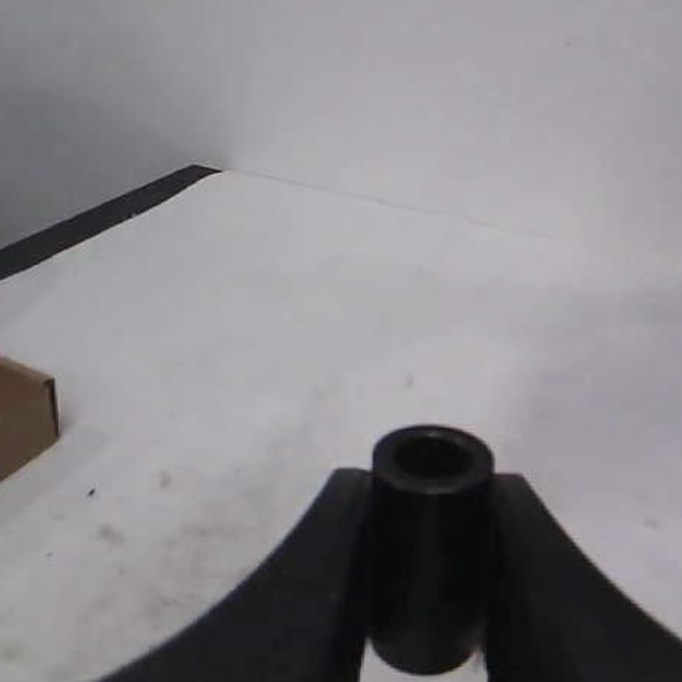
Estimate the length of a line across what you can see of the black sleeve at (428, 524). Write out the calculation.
True size: about 3.7 cm
Edges: (418, 675), (435, 427)
Size in the image = sqrt((435 - 418)^2 + (675 - 427)^2) = 249 px
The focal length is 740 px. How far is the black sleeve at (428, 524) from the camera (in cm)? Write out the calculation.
Distance from the camera = focal length * true size / size in the image = 740 * 3.7 / 249 = 11.0 cm
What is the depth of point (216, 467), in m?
0.43
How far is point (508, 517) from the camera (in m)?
0.10
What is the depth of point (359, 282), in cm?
64.2
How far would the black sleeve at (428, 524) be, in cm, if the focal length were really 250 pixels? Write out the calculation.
Distance from the camera = focal length * true size / size in the image = 250 * 3.7 / 249 = 3.7 cm
